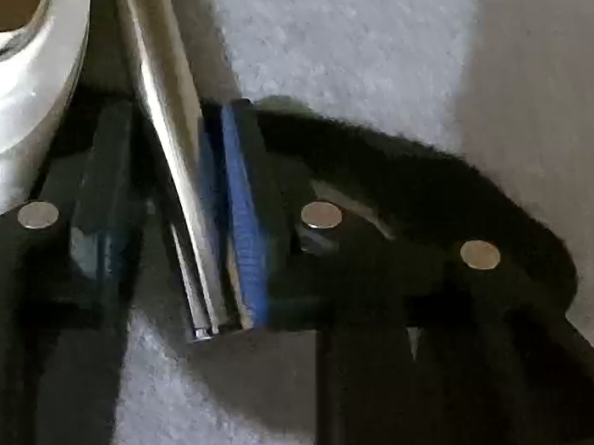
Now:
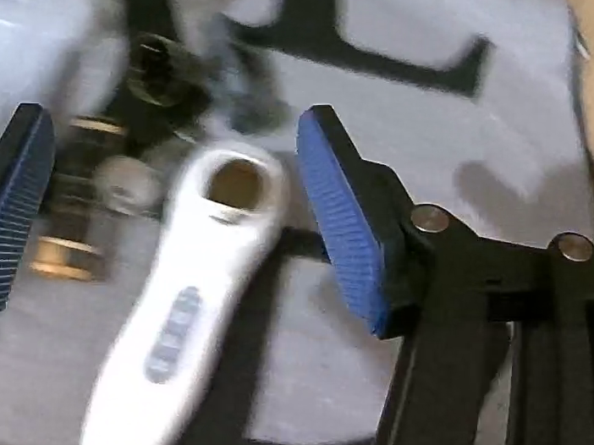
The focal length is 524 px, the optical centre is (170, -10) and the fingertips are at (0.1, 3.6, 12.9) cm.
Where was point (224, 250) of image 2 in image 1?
out of view
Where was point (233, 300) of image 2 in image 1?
[9, 200]
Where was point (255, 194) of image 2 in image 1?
[32, 4]
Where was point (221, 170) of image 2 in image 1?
out of view
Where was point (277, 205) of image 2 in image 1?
[65, 13]
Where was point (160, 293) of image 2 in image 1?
out of view
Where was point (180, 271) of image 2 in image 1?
out of view
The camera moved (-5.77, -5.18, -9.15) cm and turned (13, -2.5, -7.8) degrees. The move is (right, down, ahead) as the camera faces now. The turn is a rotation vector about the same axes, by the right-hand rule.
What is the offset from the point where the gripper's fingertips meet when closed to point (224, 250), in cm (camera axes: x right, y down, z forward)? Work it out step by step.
Match in image 1: out of view, so can't triangulate
Depth ≈ 18.5 cm
Right of the camera ≈ 2.1 cm
Down from the camera ≈ 10.1 cm
From the fingertips = (right, down, depth) − fingertips = (2.1, 10.1, 18.5) − (0.1, 3.6, 12.9) = (2.0, 6.5, 5.6) cm
Between the fingers? no
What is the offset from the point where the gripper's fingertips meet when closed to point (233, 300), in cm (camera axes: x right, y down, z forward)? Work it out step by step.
Match in image 1: (9, 200)
Lens distortion: too large to triangulate
Depth ≈ 17.9 cm
Right of the camera ≈ 2.4 cm
Down from the camera ≈ 12.2 cm
From the fingertips = (right, down, depth) − fingertips = (2.4, 12.2, 17.9) − (0.1, 3.6, 12.9) = (2.3, 8.6, 5.0) cm
Between the fingers? no
